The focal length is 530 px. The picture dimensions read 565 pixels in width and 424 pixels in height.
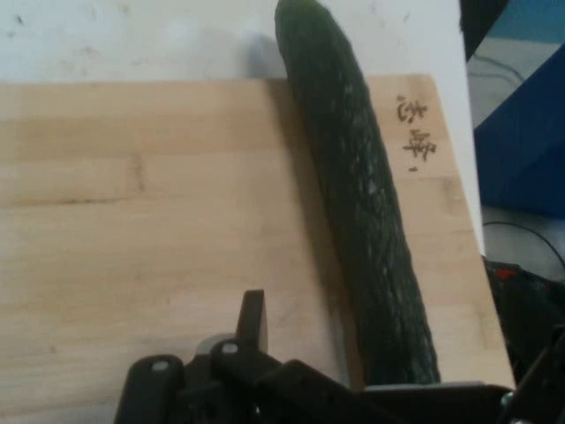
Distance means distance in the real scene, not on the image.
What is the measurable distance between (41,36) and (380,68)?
0.202m

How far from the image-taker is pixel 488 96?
1.204m

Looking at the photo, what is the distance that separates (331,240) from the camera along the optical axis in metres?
0.272

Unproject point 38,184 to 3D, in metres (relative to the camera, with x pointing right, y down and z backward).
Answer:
(-0.116, -0.013, -0.256)

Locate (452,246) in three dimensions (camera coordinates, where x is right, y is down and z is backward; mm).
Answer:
(89, 18, -283)

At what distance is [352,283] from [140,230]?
0.104 m

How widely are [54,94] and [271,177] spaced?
0.118 m

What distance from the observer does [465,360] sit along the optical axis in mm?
263

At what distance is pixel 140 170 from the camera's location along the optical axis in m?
0.268

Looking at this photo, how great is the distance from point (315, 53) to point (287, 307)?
12.5cm

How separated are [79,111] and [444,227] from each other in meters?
0.198

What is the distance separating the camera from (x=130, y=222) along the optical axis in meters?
0.258

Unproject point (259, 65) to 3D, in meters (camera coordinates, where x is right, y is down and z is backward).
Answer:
(-0.015, -0.089, -0.327)

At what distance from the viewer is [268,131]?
0.288 meters

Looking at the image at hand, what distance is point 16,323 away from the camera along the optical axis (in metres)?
0.234

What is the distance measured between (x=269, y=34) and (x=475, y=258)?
181 millimetres

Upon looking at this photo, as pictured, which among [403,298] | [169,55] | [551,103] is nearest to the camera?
[403,298]

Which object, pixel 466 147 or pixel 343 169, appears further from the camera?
pixel 466 147

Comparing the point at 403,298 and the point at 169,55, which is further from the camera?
the point at 169,55

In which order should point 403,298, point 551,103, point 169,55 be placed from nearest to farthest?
point 403,298
point 169,55
point 551,103

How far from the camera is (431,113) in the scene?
1.015 ft

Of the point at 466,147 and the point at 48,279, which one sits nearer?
the point at 48,279

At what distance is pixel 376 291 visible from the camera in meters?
0.228
